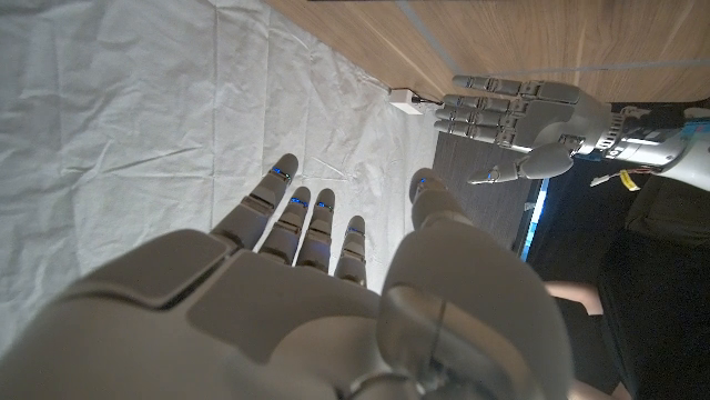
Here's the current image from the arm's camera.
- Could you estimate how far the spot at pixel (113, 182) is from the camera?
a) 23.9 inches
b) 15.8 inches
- b)
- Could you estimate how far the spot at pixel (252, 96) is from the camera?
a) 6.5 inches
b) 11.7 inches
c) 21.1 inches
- c)
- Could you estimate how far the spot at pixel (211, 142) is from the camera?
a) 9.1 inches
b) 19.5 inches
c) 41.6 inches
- b)
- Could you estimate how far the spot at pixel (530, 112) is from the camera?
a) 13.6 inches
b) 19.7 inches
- a)
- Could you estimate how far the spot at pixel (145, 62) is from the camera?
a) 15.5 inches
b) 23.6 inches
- a)
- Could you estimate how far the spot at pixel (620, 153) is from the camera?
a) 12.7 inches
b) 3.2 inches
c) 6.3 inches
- a)
